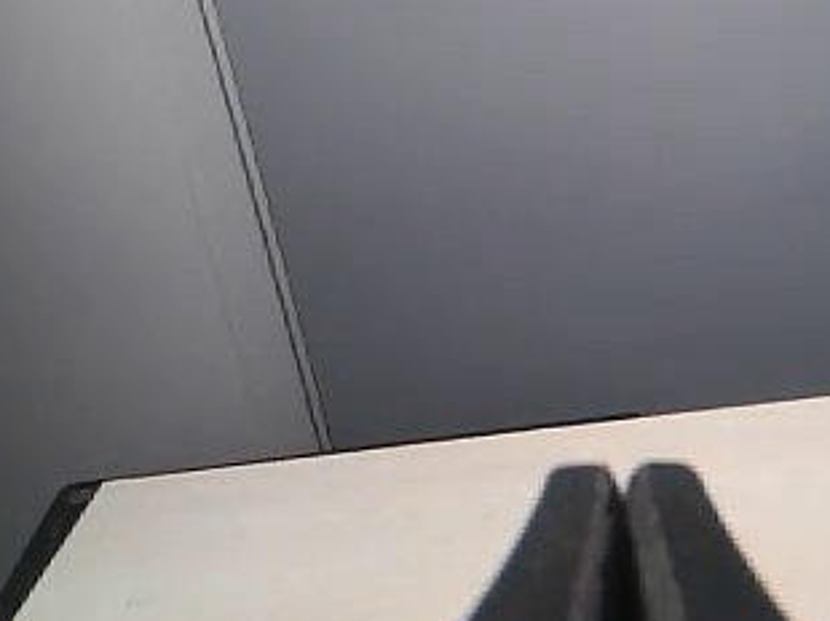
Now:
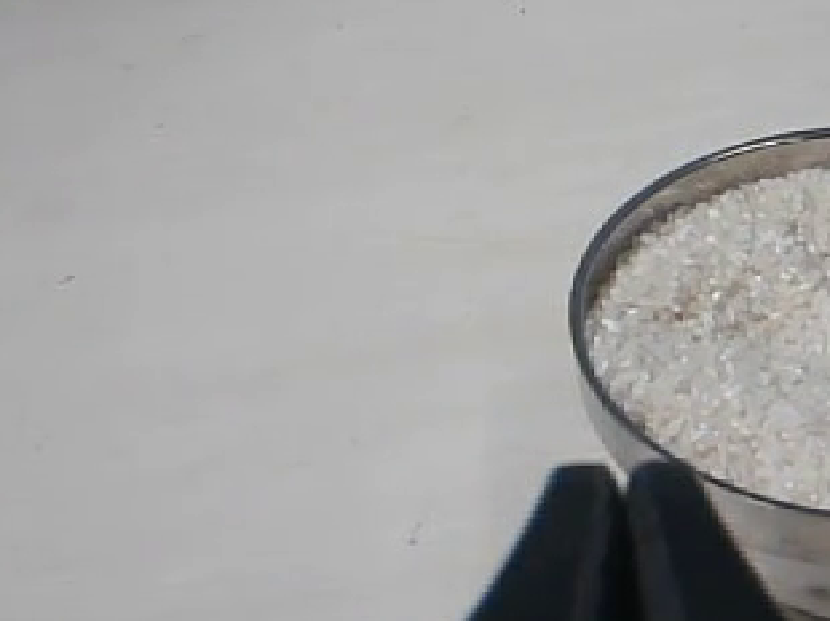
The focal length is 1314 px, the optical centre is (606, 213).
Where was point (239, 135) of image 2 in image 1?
hidden
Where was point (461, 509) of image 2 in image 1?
out of view
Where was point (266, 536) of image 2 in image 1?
out of view
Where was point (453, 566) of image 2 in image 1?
out of view
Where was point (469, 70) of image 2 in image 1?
hidden
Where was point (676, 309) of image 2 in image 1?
out of view
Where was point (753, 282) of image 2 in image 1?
out of view
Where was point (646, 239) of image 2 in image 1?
out of view
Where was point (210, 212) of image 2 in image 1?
out of view
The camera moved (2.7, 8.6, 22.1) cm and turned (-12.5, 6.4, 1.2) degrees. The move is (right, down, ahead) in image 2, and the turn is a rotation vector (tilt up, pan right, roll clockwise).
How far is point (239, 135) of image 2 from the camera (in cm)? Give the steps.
Same point in image 1: hidden, so can't triangulate
Depth by eye: about 52.0 cm
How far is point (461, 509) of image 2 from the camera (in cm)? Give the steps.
Same point in image 1: out of view, so can't triangulate
Depth by eye: about 34.6 cm
